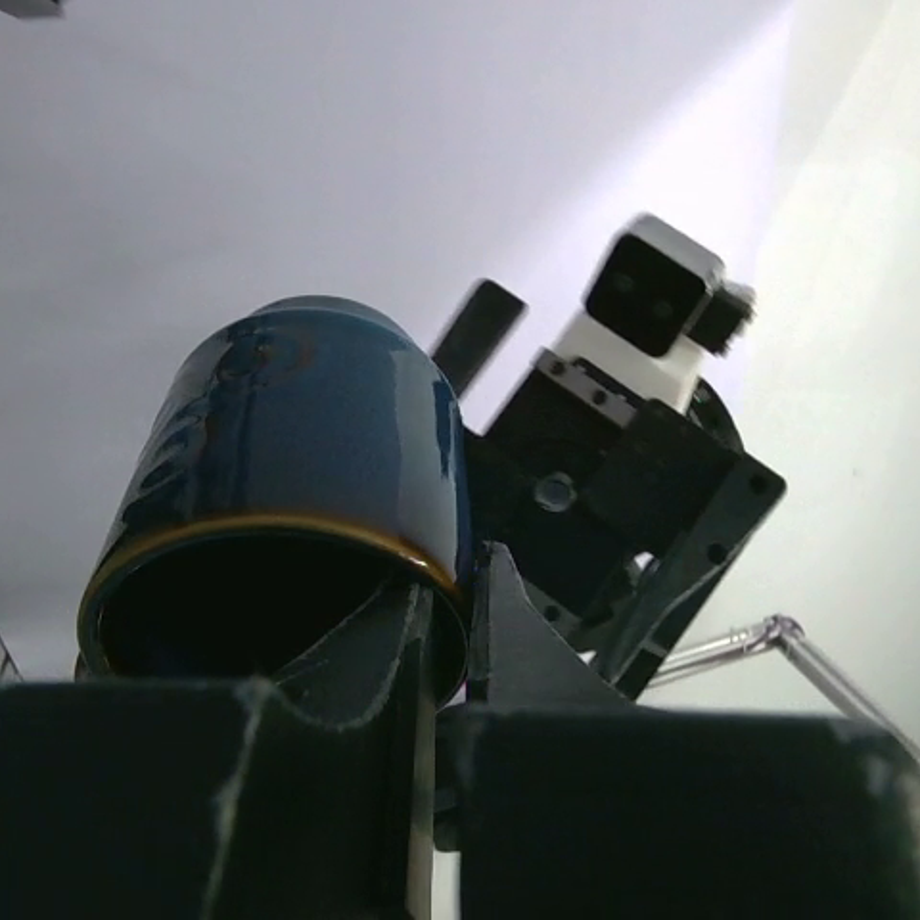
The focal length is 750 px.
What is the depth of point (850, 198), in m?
0.90
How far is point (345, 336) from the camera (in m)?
0.15
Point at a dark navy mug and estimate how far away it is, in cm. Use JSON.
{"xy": [299, 478], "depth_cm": 11.2}
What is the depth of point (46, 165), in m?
0.57
